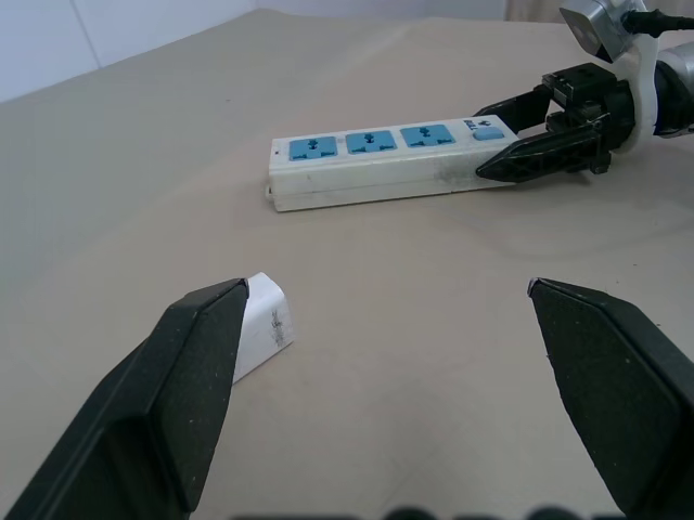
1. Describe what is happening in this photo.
A white power strip lies on a plain, pale beige surface, with another robot arm's black gripper around its right end. In the foreground are the two open black jaws of the gripper near the camera, with a small white object partly hidden behind the left one.
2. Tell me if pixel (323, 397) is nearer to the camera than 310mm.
yes
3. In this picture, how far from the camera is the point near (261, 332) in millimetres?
192mm
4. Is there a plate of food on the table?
No, there is no plate of food in view.
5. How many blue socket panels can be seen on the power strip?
Three socket panels
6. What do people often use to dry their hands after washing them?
A towel
